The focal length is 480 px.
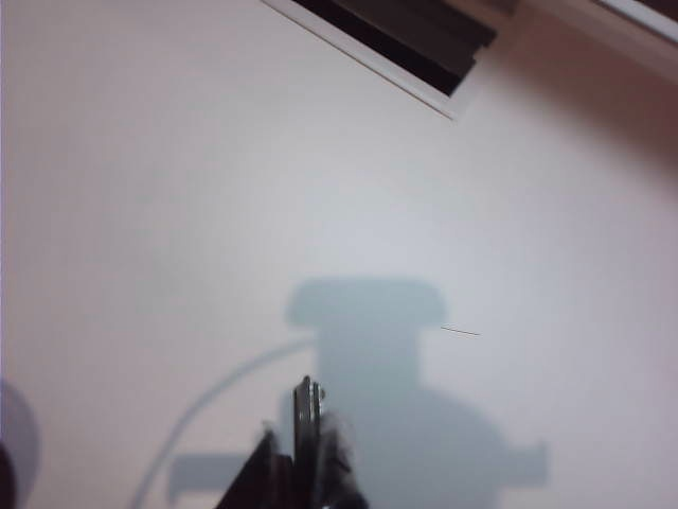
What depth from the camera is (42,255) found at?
0.28 meters

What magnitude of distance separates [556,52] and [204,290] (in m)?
0.30

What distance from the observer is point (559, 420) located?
268 mm

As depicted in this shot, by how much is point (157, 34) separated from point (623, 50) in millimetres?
336

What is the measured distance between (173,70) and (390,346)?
23.4 centimetres

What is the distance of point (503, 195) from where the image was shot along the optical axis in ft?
1.02

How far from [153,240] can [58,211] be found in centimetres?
6.1

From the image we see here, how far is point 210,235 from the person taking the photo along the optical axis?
0.961 ft

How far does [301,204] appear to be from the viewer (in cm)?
30.3

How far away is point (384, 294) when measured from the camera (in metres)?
0.29

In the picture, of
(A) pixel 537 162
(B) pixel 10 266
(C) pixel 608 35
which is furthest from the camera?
(C) pixel 608 35

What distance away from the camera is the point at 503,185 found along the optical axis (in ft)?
1.03

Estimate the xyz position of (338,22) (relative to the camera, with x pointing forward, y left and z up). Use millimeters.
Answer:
(350, 5, 166)

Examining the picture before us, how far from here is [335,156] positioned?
315 millimetres

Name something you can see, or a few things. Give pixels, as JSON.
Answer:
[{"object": "thin dark key", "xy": [307, 408]}]

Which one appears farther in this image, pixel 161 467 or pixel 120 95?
pixel 120 95

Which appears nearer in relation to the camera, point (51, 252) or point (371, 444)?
point (371, 444)

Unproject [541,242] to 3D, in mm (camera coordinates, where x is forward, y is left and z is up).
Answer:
(302, -123, 7)
